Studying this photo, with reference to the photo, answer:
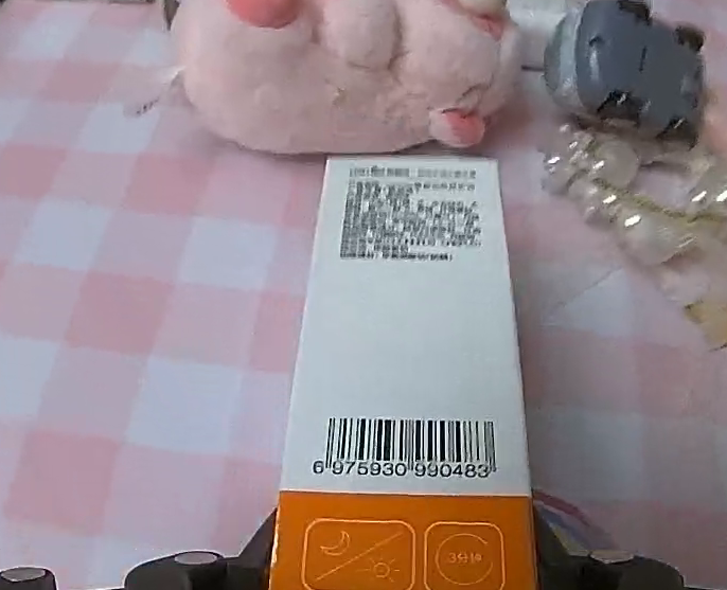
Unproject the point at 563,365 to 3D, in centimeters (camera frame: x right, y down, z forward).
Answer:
(5.5, 1.9, 21.3)

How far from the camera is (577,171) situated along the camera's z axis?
0.807ft

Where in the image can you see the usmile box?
(414, 333)

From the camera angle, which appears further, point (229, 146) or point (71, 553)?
point (229, 146)

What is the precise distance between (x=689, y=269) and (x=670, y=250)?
0.012 meters

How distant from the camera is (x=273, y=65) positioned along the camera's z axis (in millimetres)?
208

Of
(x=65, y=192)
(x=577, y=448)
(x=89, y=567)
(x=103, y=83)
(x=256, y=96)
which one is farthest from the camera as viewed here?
(x=103, y=83)

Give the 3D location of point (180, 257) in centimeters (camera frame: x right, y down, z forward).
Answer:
(-5.3, -1.1, 22.7)

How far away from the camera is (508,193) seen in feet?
0.839

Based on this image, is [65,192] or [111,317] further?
[65,192]

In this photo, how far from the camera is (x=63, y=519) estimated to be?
173 mm

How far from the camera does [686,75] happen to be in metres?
0.248

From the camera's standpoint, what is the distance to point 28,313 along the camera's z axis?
21.1 cm

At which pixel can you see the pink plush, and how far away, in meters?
(340, 52), 0.214 meters

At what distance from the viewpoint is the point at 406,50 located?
223 millimetres

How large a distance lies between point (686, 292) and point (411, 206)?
0.387 ft

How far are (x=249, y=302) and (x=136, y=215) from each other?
5.1cm

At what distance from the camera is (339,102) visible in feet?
0.738

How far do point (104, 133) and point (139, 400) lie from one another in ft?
0.363
